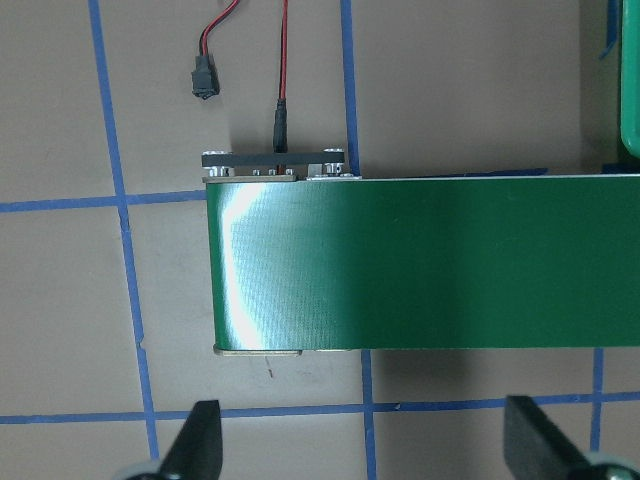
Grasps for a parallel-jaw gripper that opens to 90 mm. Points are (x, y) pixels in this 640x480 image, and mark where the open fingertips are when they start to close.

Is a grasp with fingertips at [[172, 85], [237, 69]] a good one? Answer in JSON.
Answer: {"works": true}

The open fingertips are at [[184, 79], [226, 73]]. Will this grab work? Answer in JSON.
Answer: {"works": true}

